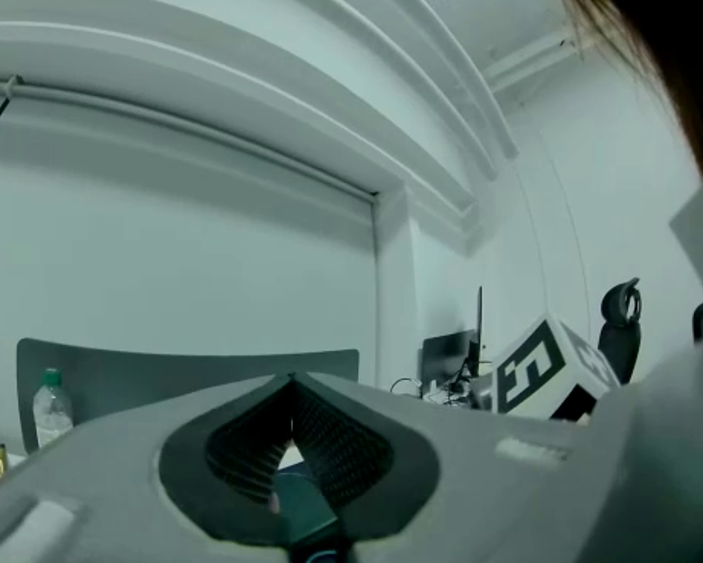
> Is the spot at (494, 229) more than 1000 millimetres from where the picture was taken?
Yes.
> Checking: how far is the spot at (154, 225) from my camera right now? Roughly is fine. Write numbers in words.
Five hundred thirty-two millimetres.
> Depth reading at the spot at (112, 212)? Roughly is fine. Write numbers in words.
Four hundred thirty-three millimetres.
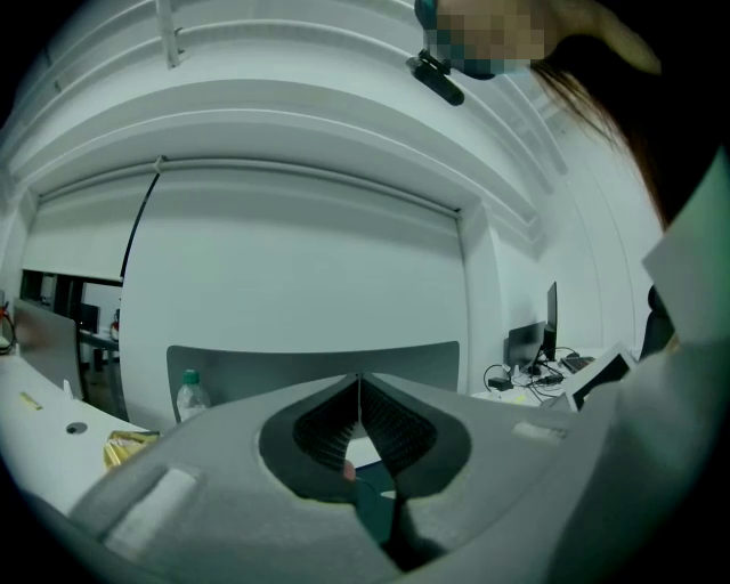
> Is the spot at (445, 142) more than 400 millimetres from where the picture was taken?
Yes.
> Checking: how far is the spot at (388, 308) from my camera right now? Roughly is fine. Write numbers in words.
Seven hundred seventy-one millimetres.
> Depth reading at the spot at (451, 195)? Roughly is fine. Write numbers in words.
Nine hundred twenty-two millimetres.
